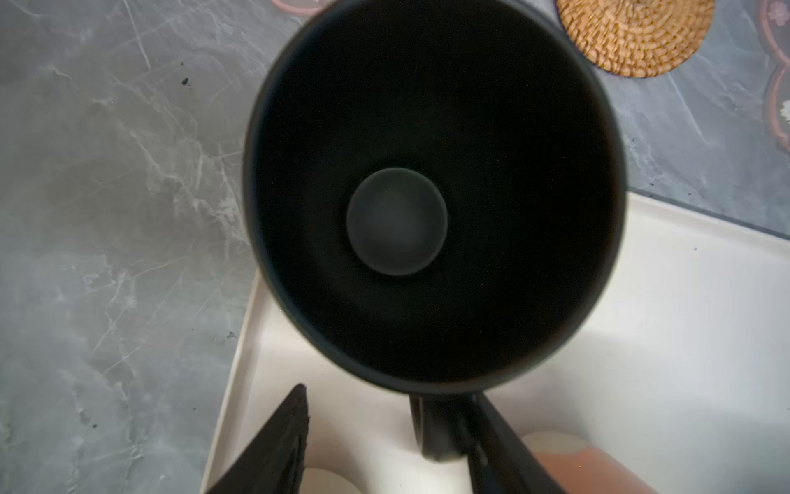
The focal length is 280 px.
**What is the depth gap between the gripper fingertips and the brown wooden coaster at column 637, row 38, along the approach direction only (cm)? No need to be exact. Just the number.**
15

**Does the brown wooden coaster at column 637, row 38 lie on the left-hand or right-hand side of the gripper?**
right

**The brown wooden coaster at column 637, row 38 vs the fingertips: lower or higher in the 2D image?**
higher

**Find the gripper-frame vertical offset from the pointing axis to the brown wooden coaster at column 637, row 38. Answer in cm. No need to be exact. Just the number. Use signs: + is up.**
12

